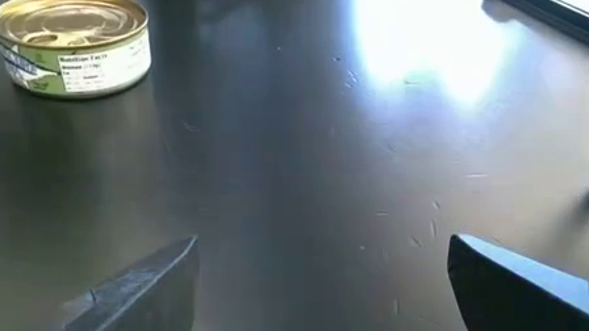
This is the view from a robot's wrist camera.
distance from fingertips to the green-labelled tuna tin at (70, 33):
0.237 metres
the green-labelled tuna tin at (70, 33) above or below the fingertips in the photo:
above
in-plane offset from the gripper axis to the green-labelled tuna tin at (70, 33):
left 0.146 metres / up 0.048 metres
